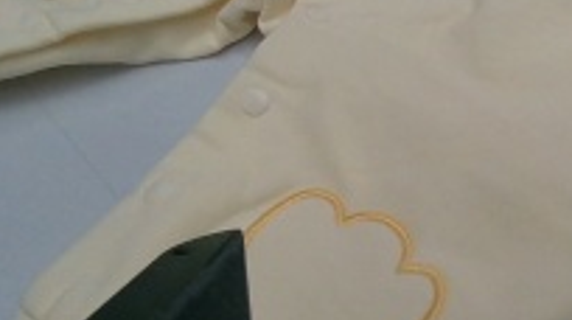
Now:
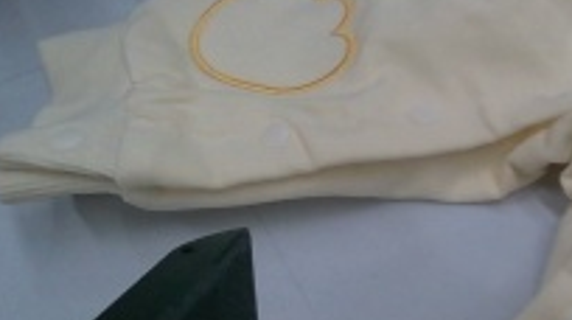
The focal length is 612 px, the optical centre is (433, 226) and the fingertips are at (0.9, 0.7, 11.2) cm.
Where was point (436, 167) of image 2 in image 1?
[167, 33]
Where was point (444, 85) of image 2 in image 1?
out of view
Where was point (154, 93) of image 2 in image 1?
out of view
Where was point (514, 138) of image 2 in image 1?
[222, 1]
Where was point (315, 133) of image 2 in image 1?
[60, 13]
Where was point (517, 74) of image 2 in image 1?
out of view
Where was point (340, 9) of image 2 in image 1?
out of view
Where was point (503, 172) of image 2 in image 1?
[218, 28]
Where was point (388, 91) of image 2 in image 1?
out of view
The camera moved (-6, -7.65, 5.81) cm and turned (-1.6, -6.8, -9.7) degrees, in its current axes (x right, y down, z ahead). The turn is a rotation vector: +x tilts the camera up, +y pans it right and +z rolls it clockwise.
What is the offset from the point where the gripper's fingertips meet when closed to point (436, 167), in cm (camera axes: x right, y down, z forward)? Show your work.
Same point in image 1: (167, 33)
Lens distortion: small
With the camera's turn undone = (167, 33) rotated by (1.6, 6.8, 9.7) degrees = (283, -13)
Parallax in y = -13 - 167 = -180 px
Pixels from centre = -13 - 226 = -239 px
Depth = (focal length * move down - pixels from centre * move ahead) / parallax = (612 * (-7.65) - (-239) * 5.81) / (-180) = (-4681.8 - (-1388.59)) / (-180) = -3293.21 / (-180) = 18.3 cm
Right of the camera = (x - centre x) * depth / focal length = (436 - 433) * 18.3 / 612 = 0.1 cm
Down from the camera = (y - centre y) * depth / focal length = (167 - 226) * 18.3 / 612 = -1.8 cm
From the fingertips = (right, down, depth) - fingertips = (0.1, -1.8, 18.3) - (0.9, 0.7, 11.2) = (-0.8, -2.5, 7.1) cm
Between the fingers? no
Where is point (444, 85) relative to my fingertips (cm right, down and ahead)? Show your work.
Same point in image 1: out of view, so can't triangulate
Depth by eye ~ 18.5 cm
Right of the camera = (x - centre x) * depth / focal length = (444 - 433) * 18.5 / 612 = 0.3 cm
Down from the camera = (y - centre y) * depth / focal length = (85 - 226) * 18.5 / 612 = -4.3 cm
From the fingertips = (right, down, depth) - fingertips = (0.3, -4.3, 18.5) - (0.9, 0.7, 11.2) = (-0.6, -5.0, 7.3) cm
Between the fingers? no
